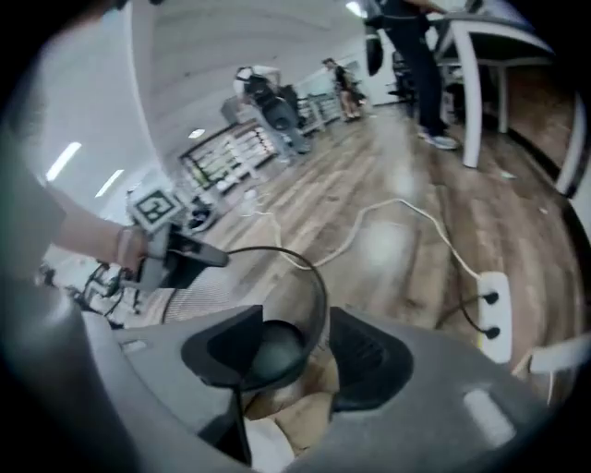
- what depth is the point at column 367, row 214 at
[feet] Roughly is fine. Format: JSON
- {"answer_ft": 2}
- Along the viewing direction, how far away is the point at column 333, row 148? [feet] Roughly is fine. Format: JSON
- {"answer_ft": 5}
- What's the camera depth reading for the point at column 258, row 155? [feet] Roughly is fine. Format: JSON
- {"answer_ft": 9}
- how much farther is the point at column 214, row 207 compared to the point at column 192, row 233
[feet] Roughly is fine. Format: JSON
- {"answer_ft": 2}
